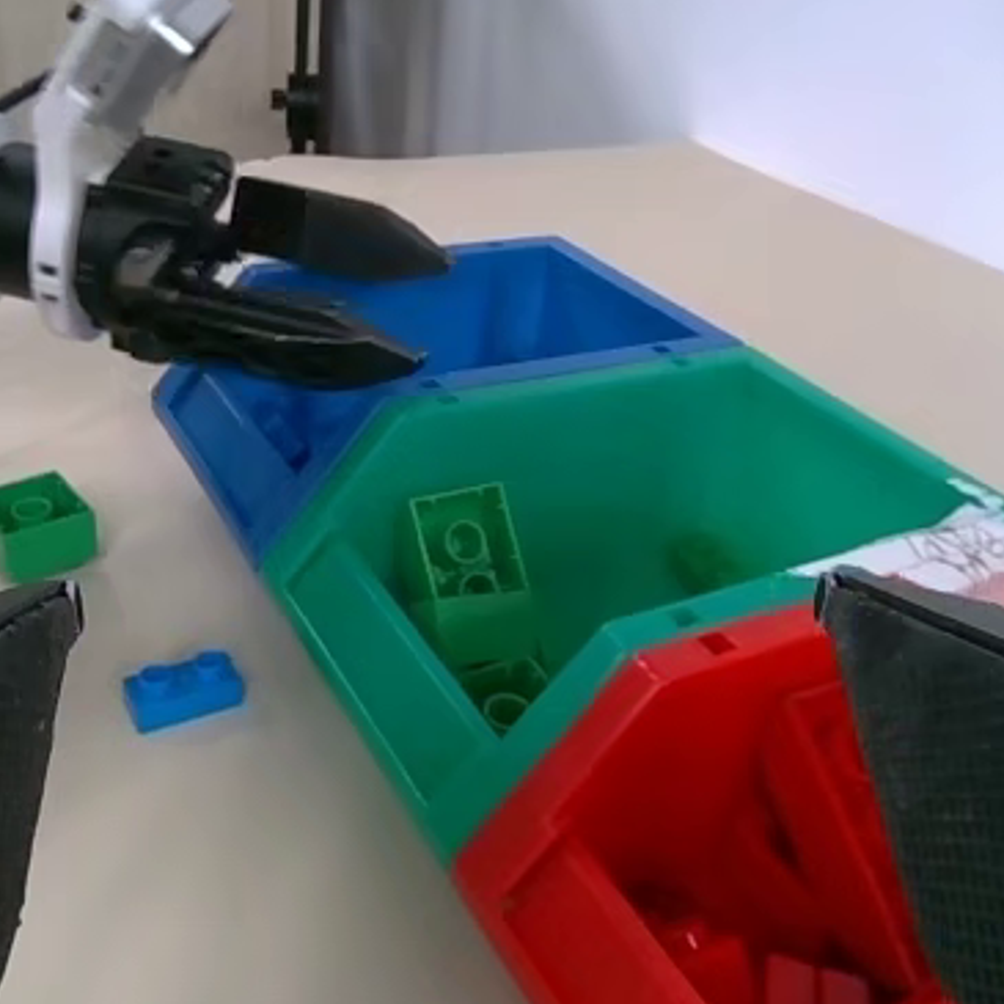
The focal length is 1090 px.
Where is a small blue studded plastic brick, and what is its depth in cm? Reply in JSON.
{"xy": [163, 694], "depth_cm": 30.0}
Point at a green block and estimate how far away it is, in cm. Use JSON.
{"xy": [37, 529], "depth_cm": 34.8}
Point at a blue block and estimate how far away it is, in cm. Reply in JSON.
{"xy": [524, 309], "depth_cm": 44.7}
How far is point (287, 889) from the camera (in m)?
0.259
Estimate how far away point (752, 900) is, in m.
0.237
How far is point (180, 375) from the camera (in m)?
0.397
